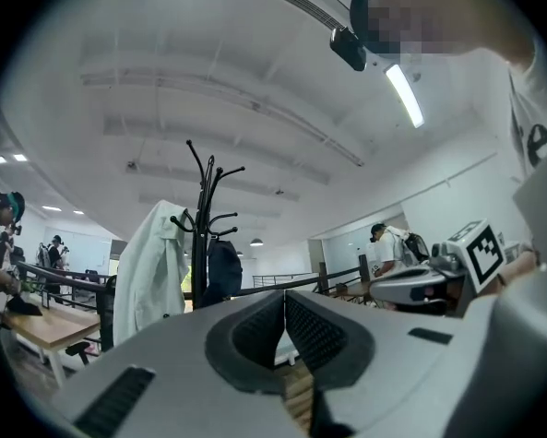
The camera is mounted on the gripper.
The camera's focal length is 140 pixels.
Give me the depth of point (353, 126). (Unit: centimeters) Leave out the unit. 223.1
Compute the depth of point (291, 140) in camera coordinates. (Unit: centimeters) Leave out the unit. 268.4
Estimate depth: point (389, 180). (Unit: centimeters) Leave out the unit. 250.7
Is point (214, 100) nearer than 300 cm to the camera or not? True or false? True.
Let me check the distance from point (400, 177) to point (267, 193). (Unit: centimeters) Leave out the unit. 353.2
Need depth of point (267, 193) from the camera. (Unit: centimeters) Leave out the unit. 423.8
